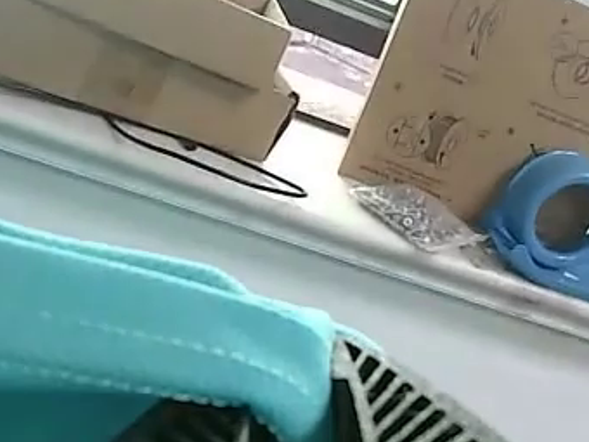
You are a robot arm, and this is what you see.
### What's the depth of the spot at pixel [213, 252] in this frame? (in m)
0.500

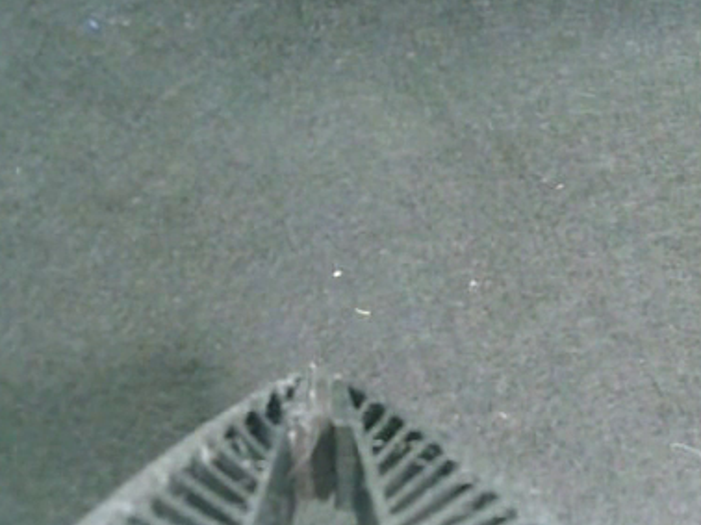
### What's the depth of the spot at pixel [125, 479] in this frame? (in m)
0.154

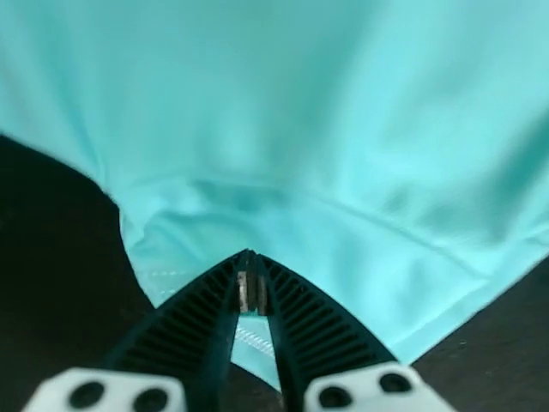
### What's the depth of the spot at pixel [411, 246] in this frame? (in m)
0.151

